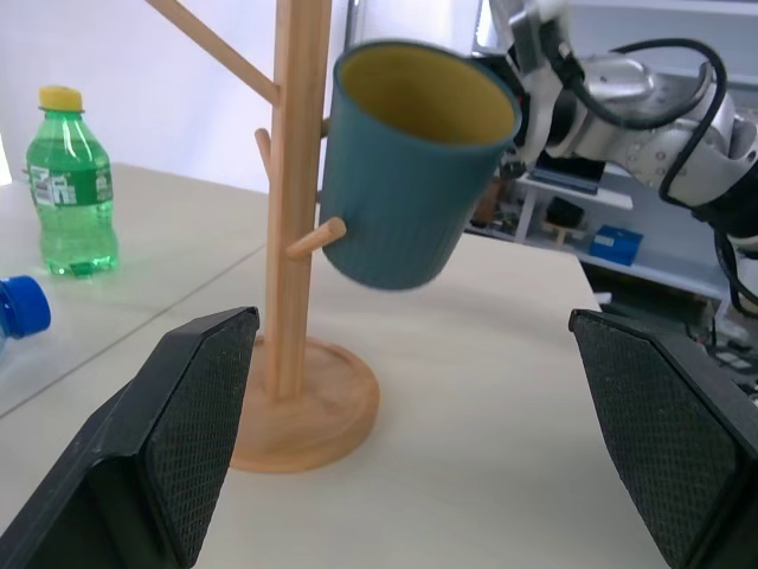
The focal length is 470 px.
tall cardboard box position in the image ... tall cardboard box not visible
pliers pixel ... not in the image
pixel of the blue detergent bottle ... not in this picture
